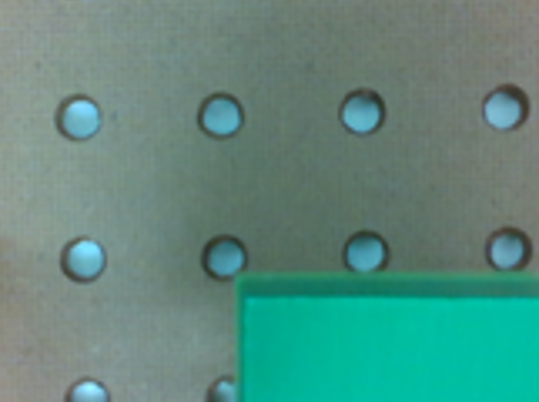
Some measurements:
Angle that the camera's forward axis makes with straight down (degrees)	4
